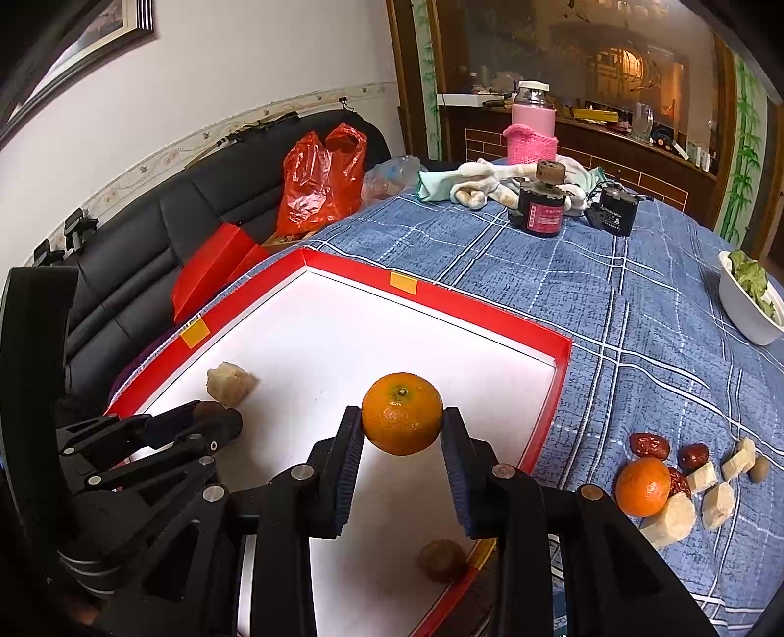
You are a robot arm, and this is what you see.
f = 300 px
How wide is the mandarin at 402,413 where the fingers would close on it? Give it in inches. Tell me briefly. 1.2 inches wide.
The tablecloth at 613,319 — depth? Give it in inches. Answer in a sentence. That's 8.1 inches.
